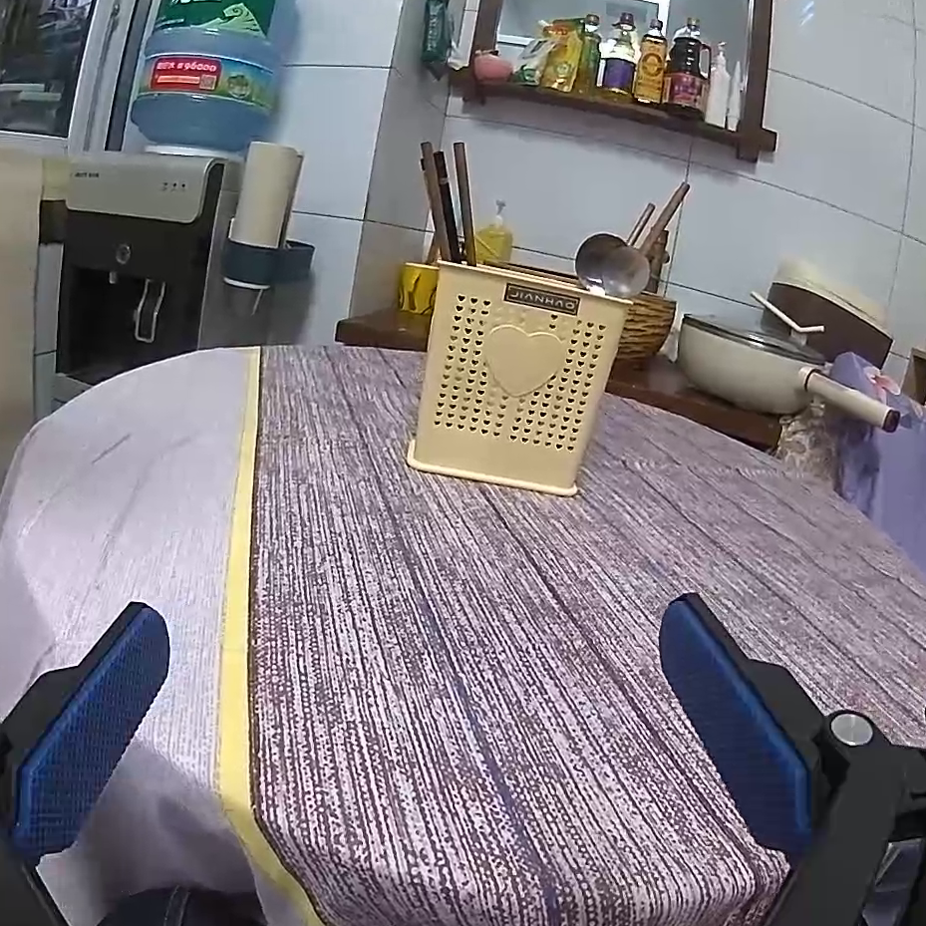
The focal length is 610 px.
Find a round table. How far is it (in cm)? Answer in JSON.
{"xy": [513, 658], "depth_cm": 26.0}
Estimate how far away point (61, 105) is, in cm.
88.6
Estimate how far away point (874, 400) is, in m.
0.728
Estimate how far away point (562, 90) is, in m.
1.171
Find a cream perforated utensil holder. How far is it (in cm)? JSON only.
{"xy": [518, 379], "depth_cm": 42.9}
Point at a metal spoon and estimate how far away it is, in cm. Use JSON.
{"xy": [610, 267], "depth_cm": 44.0}
